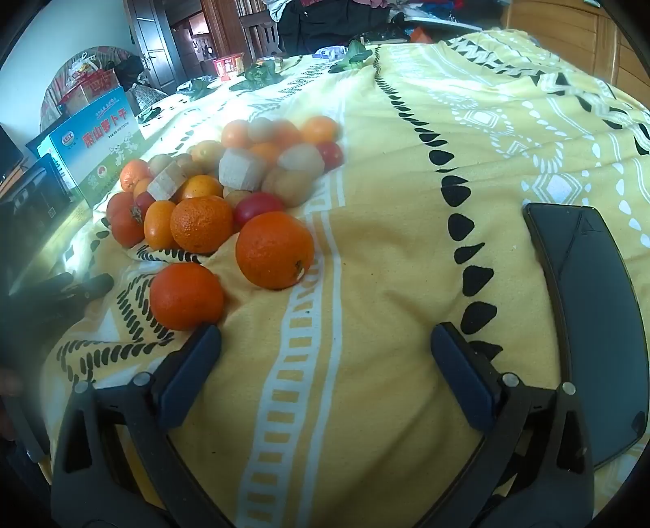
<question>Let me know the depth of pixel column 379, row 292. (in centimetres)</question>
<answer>I'd estimate 10.7 centimetres.</answer>
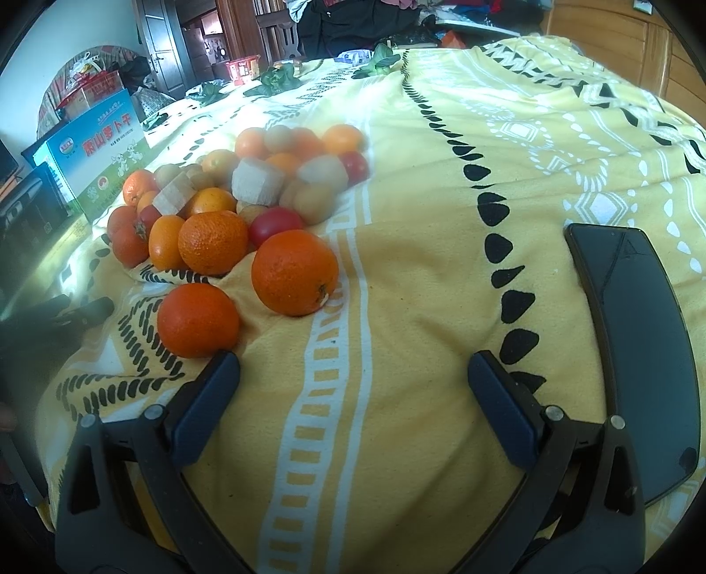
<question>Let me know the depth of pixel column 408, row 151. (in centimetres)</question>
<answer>I'd estimate 19.2 centimetres.</answer>
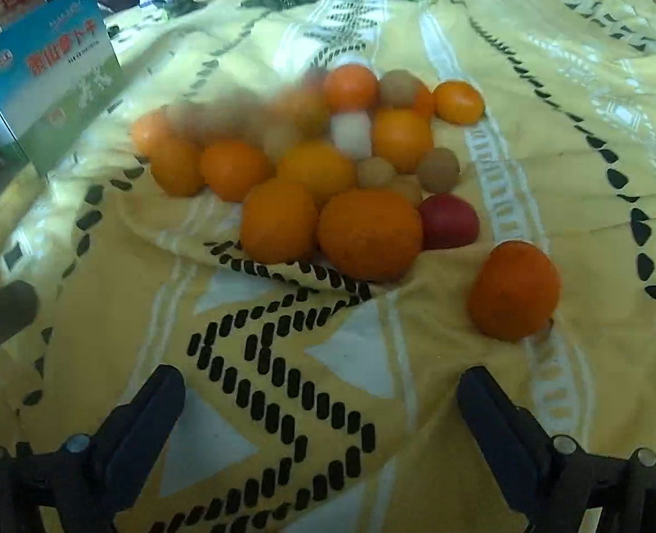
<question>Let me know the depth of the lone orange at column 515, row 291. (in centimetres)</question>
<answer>I'd estimate 10.7 centimetres.</answer>
